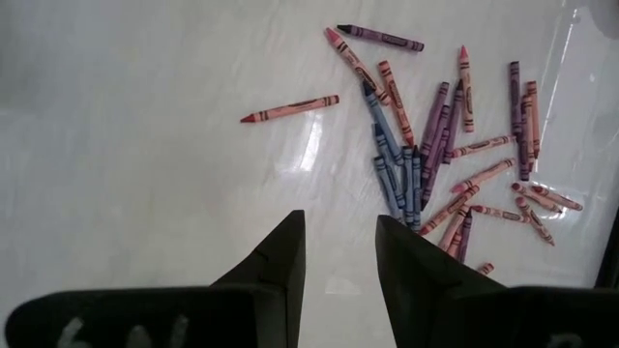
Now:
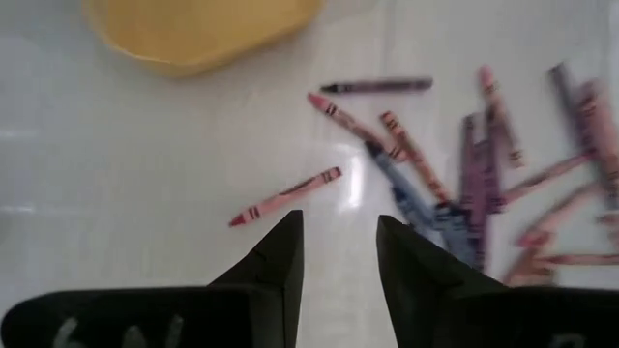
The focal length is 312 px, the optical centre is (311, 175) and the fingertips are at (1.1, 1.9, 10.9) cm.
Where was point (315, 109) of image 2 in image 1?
[329, 43]
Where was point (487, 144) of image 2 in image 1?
[450, 109]
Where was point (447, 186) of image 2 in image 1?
[414, 132]
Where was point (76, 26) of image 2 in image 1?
out of view
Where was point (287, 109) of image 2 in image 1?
[305, 37]
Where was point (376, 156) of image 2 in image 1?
[368, 95]
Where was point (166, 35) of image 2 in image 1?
out of view
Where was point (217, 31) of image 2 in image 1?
out of view
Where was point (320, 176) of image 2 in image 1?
[322, 99]
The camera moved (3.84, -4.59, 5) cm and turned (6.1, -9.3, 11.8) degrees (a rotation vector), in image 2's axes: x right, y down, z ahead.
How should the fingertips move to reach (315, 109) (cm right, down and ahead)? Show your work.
In image 1: (329, 43)
Lens distortion: small
Without the rotation = (329, 43) rotated by (-6.1, 9.3, -11.8) degrees = (355, 73)
Shift in x = 355 - 315 = 40 px
Pixels from centre = 355 - 311 = 44 px
Depth = (focal length · move right - pixels from centre · move ahead) / shift = (312 · 3.84 - 44 · 5) / 40 = (1198.08 - 220) / 40 = 978.08 / 40 = 24.5 cm
Right of the camera = (x - centre x) · depth / focal length = (315 - 311) · 24.5 / 312 = 0.3 cm
Down from the camera = (y - centre y) · depth / focal length = (109 - 175) · 24.5 / 312 = -5.2 cm
Offset = (right, down, depth) - fingertips = (0.3, -5.2, 24.5) - (1.1, 1.9, 10.9) = (-0.8, -7.1, 13.6) cm
Is that point where the fingertips would close? no
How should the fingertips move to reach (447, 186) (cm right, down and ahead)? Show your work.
In image 1: (414, 132)
Lens distortion: small
Without the rotation = (414, 132) rotated by (-6.1, 9.3, -11.8) degrees = (463, 137)
Shift in y = 137 - 186 = -49 px
Pixels from centre = 137 - 175 = -38 px
Depth = (focal length · move down - pixels from centre · move ahead) / shift = (312 · (-4.59) - (-38) · 5) / (-49) = (-1432.08 - (-190)) / (-49) = -1242.08 / (-49) = 25.3 cm
Right of the camera = (x - centre x) · depth / focal length = (447 - 311) · 25.3 / 312 = 11.0 cm
Down from the camera = (y - centre y) · depth / focal length = (186 - 175) · 25.3 / 312 = 0.9 cm
Offset = (right, down, depth) - fingertips = (11.0, 0.9, 25.3) - (1.1, 1.9, 10.9) = (9.9, -1.0, 14.4) cm
Is that point where the fingertips would close? no
